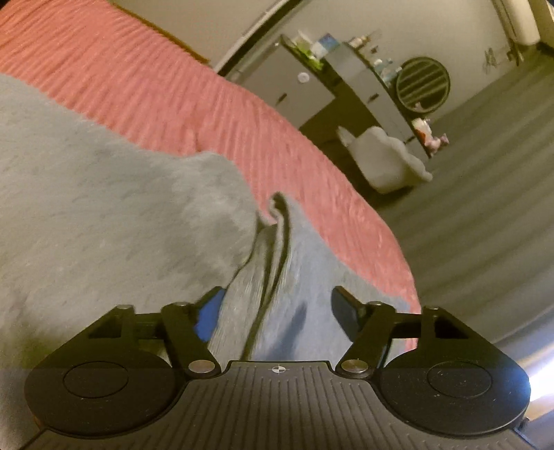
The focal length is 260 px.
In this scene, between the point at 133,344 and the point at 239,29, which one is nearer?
the point at 133,344

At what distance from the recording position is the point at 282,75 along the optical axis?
1079mm

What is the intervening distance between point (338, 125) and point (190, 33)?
1097mm

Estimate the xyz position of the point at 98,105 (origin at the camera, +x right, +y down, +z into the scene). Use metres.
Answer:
(-0.155, -0.106, 0.163)

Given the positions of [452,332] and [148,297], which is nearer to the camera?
[452,332]

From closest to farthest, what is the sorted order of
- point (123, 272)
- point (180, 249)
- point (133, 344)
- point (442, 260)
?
point (133, 344) → point (123, 272) → point (180, 249) → point (442, 260)

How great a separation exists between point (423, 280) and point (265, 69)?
4.196 feet

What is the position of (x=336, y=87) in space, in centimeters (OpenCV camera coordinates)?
(28.8, -71.9, 114.9)

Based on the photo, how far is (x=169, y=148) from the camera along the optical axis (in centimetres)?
21.0

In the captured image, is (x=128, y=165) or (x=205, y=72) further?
(x=205, y=72)

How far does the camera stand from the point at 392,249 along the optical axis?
56.5 cm

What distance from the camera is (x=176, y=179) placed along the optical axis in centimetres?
15.1

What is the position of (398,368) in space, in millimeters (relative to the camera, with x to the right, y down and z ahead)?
(31, 36, 56)

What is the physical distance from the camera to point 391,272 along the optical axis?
490 mm

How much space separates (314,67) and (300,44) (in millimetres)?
234

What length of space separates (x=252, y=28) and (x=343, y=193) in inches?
44.93

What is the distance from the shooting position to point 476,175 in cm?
110.6

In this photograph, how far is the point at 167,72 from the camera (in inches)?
10.00

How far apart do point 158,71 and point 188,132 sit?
0.104 m

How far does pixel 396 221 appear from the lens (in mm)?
1431

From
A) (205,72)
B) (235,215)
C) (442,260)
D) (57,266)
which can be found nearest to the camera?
(57,266)

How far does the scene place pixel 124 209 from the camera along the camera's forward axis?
128mm

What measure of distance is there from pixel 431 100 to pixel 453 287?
125.0cm
